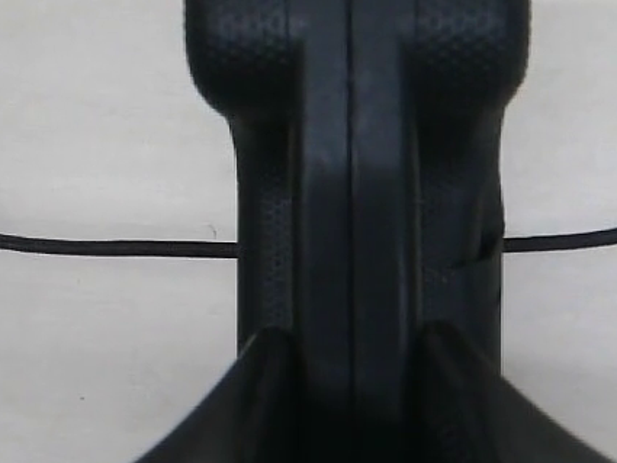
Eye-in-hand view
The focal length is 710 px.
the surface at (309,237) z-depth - 10.8 cm.
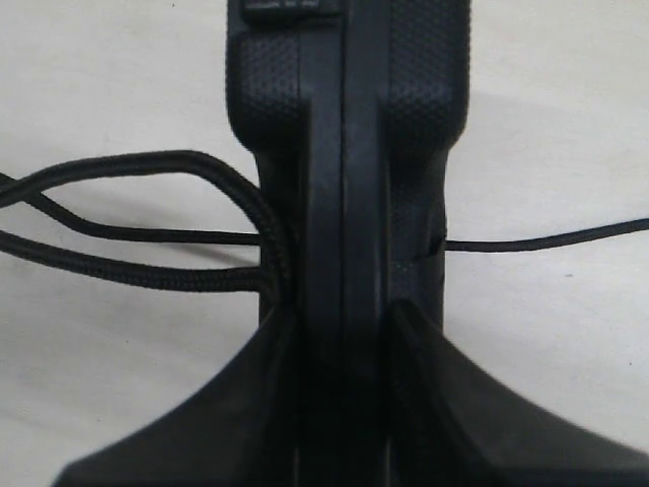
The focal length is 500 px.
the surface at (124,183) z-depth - 34.1 cm.
